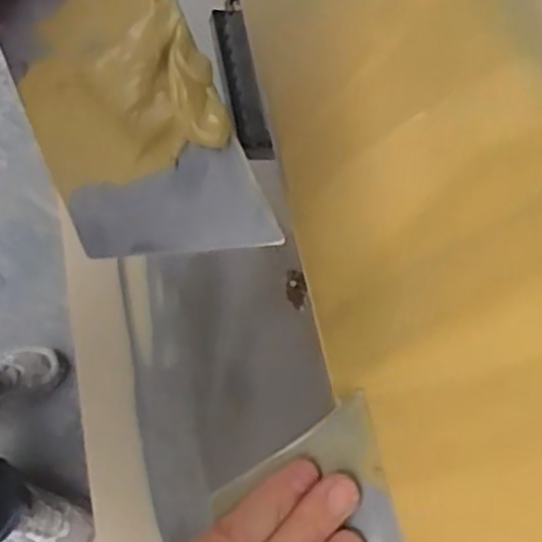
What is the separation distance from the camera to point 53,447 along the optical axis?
4.527 ft

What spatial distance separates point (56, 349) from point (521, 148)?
134.1 centimetres

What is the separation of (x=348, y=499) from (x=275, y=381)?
186mm

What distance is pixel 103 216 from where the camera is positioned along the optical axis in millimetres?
262

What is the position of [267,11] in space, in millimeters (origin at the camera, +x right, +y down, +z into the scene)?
(-2, -131, 365)

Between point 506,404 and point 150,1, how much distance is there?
0.172 metres

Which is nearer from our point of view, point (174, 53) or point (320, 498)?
point (174, 53)

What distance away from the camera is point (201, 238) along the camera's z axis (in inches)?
9.97

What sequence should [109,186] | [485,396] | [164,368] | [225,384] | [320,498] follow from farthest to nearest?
[164,368] > [225,384] > [320,498] > [109,186] > [485,396]

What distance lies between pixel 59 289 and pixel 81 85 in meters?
1.279

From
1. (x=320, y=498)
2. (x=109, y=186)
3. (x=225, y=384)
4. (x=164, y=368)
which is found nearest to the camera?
(x=109, y=186)

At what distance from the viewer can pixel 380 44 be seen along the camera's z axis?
270mm

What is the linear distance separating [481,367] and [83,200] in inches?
5.82

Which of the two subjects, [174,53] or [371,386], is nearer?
[174,53]

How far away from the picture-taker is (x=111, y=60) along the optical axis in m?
0.245

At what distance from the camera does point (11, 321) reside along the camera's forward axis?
1462 millimetres

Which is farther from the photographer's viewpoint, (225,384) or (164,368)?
(164,368)

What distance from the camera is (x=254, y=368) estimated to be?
0.485 m

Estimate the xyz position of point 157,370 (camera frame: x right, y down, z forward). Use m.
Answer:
(-0.088, 0.076, 0.575)

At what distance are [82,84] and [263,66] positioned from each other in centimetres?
12.9

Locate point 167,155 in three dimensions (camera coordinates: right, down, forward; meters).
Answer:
(-0.035, -0.039, 0.248)

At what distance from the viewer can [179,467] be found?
21.18 inches

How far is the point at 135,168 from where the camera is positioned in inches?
10.00
